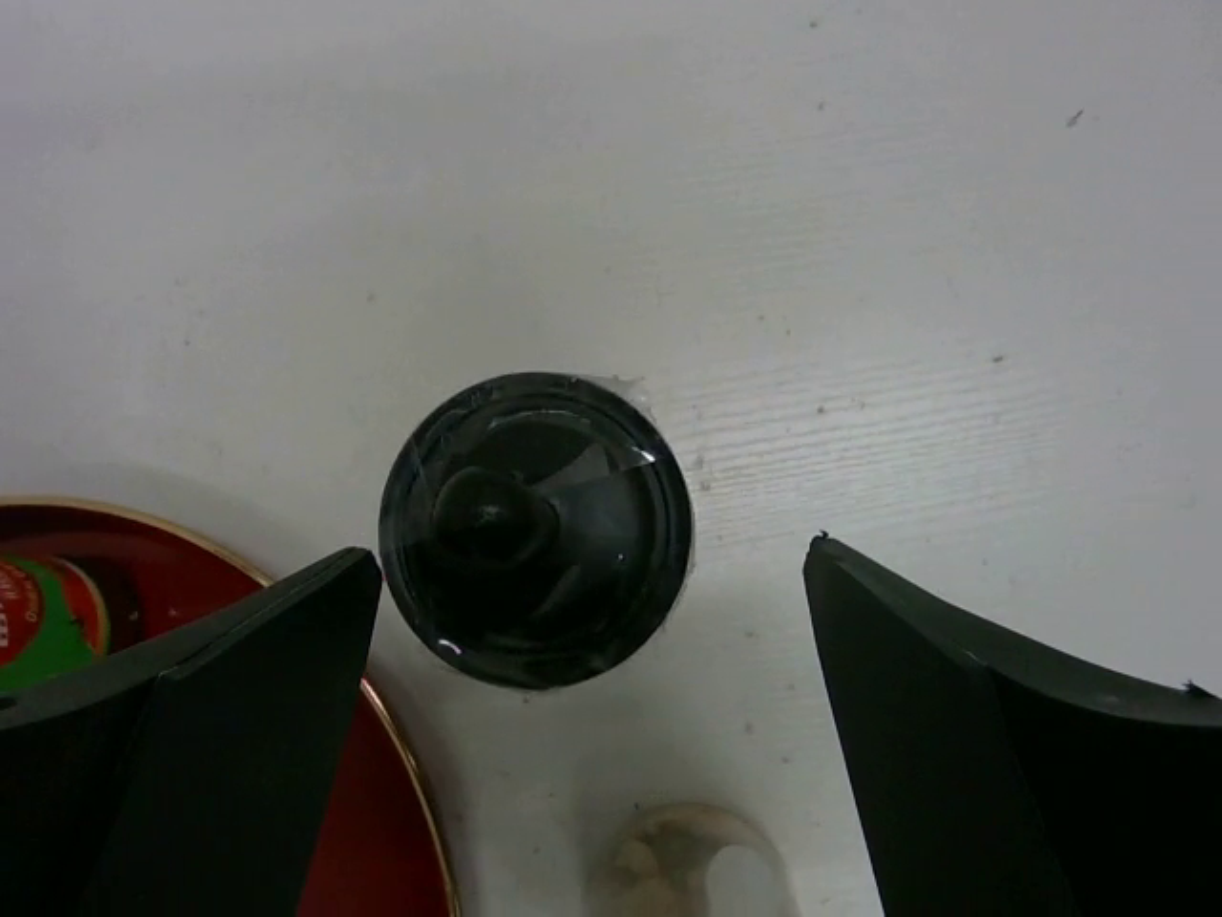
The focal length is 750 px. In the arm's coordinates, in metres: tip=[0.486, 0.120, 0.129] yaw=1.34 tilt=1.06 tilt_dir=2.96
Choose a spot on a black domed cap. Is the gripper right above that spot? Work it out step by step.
Black domed cap: at (537, 526)
Where the gripper would land: (589, 562)
Gap right in the image ≈ -0.003 m
Gap up in the image ≈ 0.002 m
Image right, in the arm's axes = (cos(yaw), sin(yaw)) = (cos(1.34), sin(1.34)) = (0.229, 0.973)
Image up, in the arm's axes = (-sin(yaw), cos(yaw)) = (-0.973, 0.229)
Move = gap right × image right + gap up × image up = -0.003 × (0.229, 0.973) + 0.002 × (-0.973, 0.229) = (-0.003, -0.002) m
Goal = tip + move = (0.486, 0.120) + (-0.003, -0.002) = (0.483, 0.118) m
Length of the move = √((-0.003)² + (-0.002)²) = 0.004 m
Lined up (within 0.02 m)? 0.004 < 0.02, so yes
